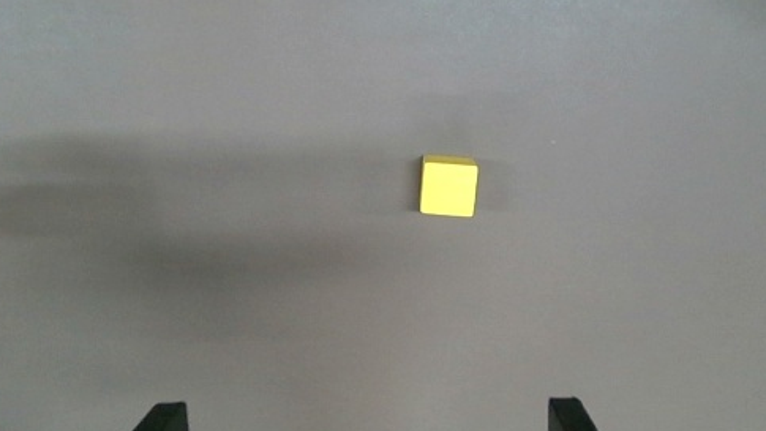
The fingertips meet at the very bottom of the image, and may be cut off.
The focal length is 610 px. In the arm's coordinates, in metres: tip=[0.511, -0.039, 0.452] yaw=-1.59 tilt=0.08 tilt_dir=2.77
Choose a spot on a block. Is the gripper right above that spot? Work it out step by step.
Block: pixel (449, 188)
Spot straight below the gripper: (407, 160)
Error right in the picture ≈ 0.039 m
Error up in the picture ≈ -0.019 m
Picture right, in the arm's axes = (cos(yaw), sin(yaw)) = (cos(-1.59), sin(-1.59)) = (-0.019, -1.000)
Picture up, in the arm's axes = (-sin(yaw), cos(yaw)) = (1.000, -0.019)
Move = error right × picture right + error up × picture up = 0.039 × (-0.019, -1.000) + (-0.019) × (1.000, -0.019) = (-0.020, -0.039) m
New position = tip + move = (0.511, -0.039) + (-0.020, -0.039) = (0.491, -0.078) m
Length of the move = √((-0.020)² + (-0.039)²) = 0.044 m
Lined up (within 0.02 m)? 0.044 ≥ 0.02, so no
